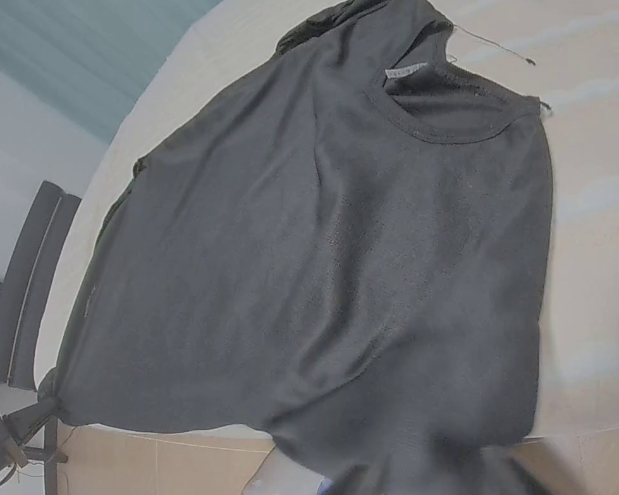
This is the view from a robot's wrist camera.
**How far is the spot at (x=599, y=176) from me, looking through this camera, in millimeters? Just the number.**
116

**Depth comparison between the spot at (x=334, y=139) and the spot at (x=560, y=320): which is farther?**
spot at (x=334, y=139)

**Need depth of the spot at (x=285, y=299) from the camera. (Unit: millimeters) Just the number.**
204

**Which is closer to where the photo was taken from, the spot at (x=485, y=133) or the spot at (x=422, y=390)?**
spot at (x=422, y=390)

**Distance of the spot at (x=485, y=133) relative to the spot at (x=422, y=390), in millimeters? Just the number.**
147

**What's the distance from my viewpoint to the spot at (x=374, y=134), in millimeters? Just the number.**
217

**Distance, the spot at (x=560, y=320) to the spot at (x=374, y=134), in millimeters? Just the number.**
165

